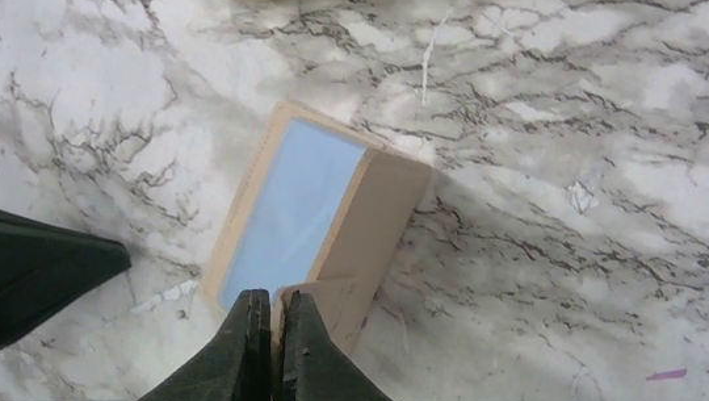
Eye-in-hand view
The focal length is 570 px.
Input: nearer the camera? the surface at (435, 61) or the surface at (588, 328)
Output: Pretty sure it's the surface at (588, 328).
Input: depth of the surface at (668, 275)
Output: 199 millimetres.
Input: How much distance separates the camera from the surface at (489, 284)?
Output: The camera is 224 millimetres from the surface at (489, 284).
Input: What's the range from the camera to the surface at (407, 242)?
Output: About 240 millimetres.
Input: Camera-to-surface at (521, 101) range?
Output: 225 millimetres.
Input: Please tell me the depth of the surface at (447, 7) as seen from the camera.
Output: 241 millimetres or so.
